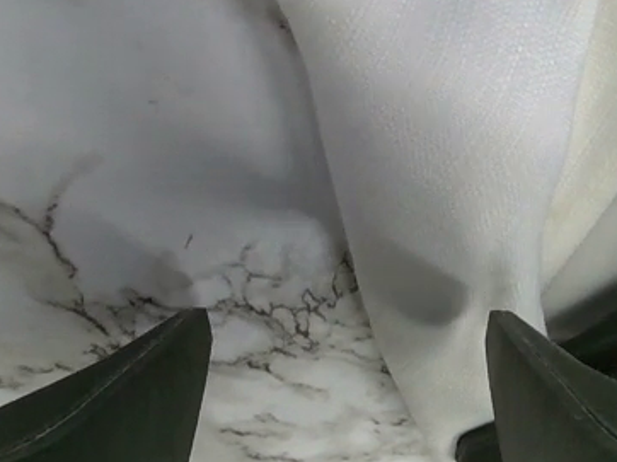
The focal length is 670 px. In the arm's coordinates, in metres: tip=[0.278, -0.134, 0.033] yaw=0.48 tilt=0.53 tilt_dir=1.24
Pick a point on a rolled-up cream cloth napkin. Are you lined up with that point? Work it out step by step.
Rolled-up cream cloth napkin: pixel (571, 40)
Going straight down, the gripper lands at: (317, 285)
Error right in the picture ~ 0.049 m
Error up in the picture ~ 0.059 m
Picture right, in the arm's axes = (cos(yaw), sin(yaw)) = (cos(0.48), sin(0.48)) = (0.887, 0.462)
Picture up, in the arm's axes = (-sin(yaw), cos(yaw)) = (-0.462, 0.887)
Move = error right * picture right + error up * picture up = 0.049 * (0.887, 0.462) + 0.059 * (-0.462, 0.887) = (0.016, 0.075) m
New position = tip + move = (0.278, -0.134) + (0.016, 0.075) = (0.294, -0.059) m
Distance to move = sqrt(0.016**2 + 0.075**2) = 0.077 m
Lined up (within 0.02 m)? 0.077 >= 0.02, so no
